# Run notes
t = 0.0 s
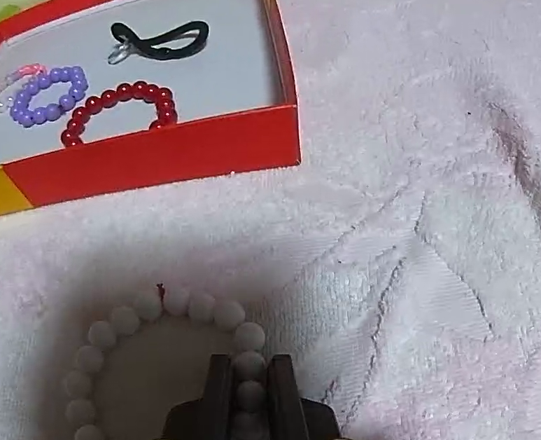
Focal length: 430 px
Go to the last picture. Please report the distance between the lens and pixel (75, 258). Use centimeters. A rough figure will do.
16 cm.
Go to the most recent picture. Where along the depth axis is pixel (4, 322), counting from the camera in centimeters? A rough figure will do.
14 cm.
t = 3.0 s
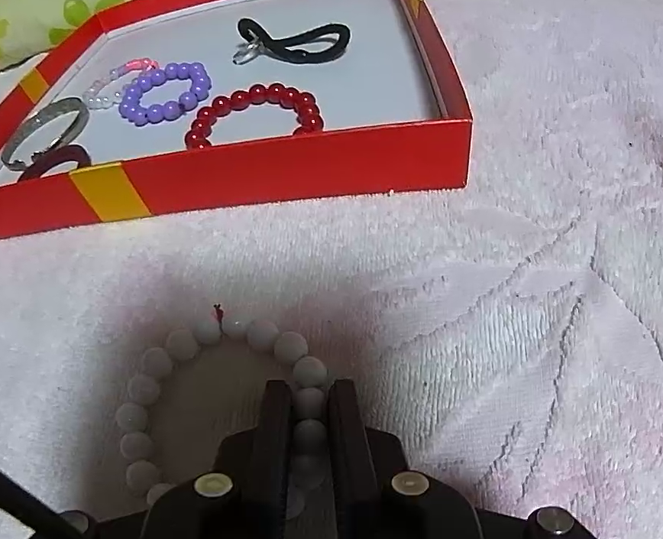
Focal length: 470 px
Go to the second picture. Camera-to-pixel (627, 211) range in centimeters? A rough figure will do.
16 cm.
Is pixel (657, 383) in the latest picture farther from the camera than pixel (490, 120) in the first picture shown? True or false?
False.
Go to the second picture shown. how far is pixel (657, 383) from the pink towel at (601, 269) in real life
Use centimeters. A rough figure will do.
4 cm.
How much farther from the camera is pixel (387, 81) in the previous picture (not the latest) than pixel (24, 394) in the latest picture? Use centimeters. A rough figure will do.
9 cm.
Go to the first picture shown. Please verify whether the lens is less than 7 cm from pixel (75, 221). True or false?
False.
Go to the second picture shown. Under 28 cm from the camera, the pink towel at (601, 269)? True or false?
True.
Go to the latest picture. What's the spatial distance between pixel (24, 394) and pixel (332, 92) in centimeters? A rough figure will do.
19 cm.
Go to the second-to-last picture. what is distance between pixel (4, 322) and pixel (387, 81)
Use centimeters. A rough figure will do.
22 cm.
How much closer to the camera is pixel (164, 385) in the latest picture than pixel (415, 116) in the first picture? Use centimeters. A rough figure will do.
7 cm.
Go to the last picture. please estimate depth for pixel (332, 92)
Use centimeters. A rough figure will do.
22 cm.
